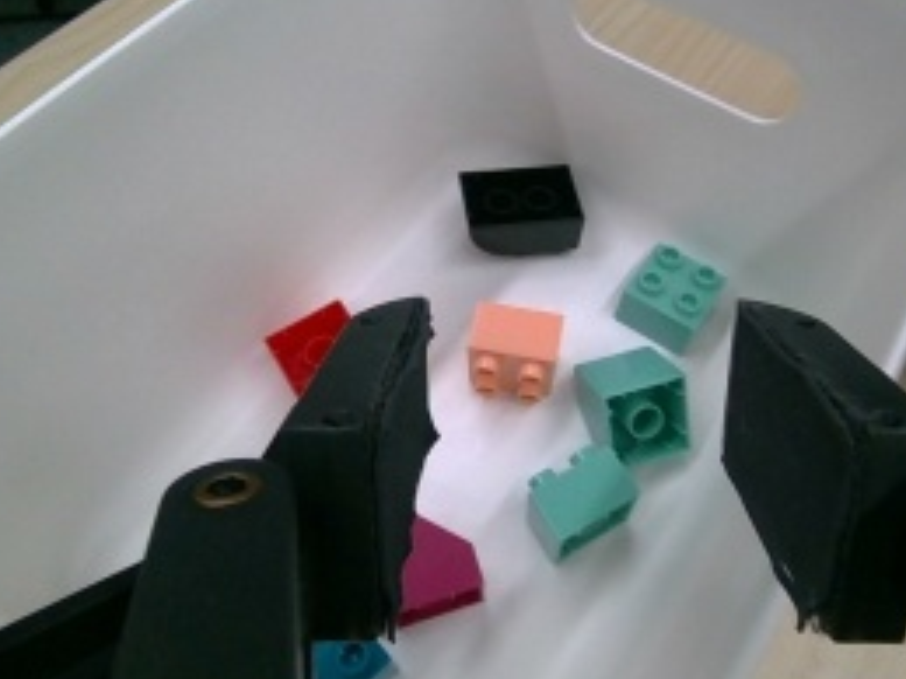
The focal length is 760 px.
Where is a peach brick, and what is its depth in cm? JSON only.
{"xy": [515, 344], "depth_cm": 26.7}
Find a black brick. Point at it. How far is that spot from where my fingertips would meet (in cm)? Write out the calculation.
Where the fingertips would meet: pixel (582, 376), depth ~ 11.4 cm
Black brick: pixel (522, 208), depth ~ 31.0 cm
Ahead = object depth - fingertip depth = 31.0 - 11.4 = 19.6 cm
Right of the fingertips ~ -0.8 cm
Down from the fingertips ~ -5.6 cm
Total distance = sqrt(ahead**2 + right**2 + down**2) = sqrt(19.6**2 + (-0.8)**2 + (-5.6)**2) = 20.4 cm
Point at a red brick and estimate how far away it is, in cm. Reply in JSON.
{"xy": [306, 341], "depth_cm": 27.9}
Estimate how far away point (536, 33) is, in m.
0.281
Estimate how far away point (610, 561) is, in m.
0.265
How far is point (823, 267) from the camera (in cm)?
26.3
